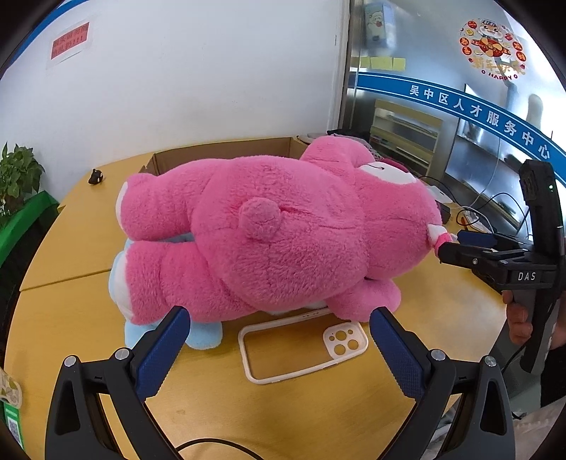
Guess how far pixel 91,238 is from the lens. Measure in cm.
That's 35.7 cm.
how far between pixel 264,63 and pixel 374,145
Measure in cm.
approx 72.0 cm
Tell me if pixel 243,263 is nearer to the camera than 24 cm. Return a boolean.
True
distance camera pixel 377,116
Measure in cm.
I'd say 94.2 cm.
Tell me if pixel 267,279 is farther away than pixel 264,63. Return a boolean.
False
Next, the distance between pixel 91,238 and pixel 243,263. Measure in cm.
I get 44.3 cm.
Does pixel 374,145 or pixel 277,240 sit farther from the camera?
Pixel 374,145, I'd say.
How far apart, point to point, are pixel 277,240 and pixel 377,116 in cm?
They're about 116.9 cm apart.
